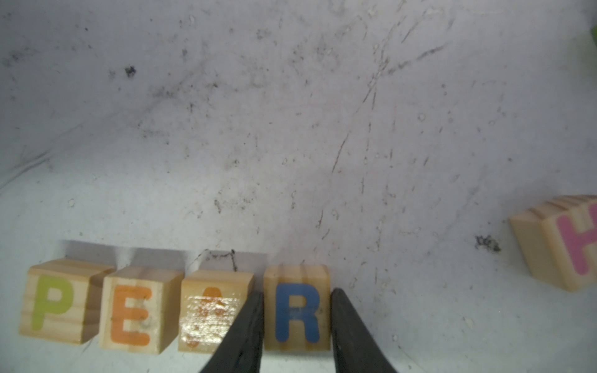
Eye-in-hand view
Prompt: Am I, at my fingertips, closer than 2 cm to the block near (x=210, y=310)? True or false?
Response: False

